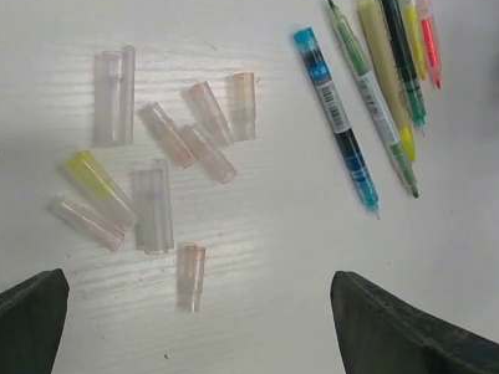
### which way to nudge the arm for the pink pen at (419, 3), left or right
right

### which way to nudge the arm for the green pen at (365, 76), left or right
right

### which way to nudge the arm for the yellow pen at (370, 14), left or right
right

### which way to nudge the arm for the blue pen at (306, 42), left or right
right

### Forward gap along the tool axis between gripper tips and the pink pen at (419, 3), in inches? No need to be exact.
8 inches

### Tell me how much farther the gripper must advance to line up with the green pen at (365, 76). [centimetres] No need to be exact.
16 centimetres

